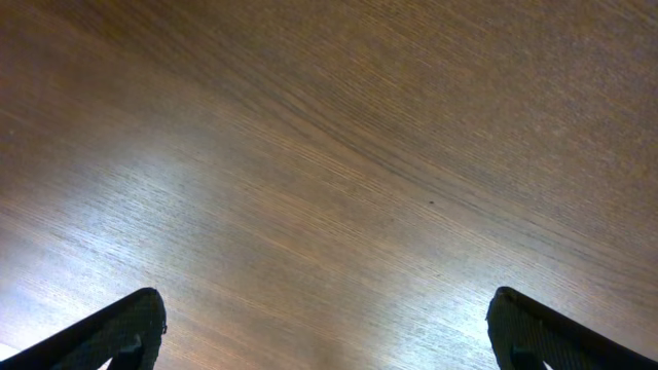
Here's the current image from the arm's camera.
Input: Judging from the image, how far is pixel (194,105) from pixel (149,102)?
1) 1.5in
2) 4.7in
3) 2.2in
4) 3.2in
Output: 1
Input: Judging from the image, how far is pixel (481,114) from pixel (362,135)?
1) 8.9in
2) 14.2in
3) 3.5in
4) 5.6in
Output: 3
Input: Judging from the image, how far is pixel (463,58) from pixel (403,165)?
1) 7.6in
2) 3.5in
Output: 2
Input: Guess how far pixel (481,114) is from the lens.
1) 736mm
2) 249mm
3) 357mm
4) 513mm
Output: 2
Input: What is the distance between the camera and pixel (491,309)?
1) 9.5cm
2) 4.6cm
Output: 1
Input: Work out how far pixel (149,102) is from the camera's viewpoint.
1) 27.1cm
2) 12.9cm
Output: 1
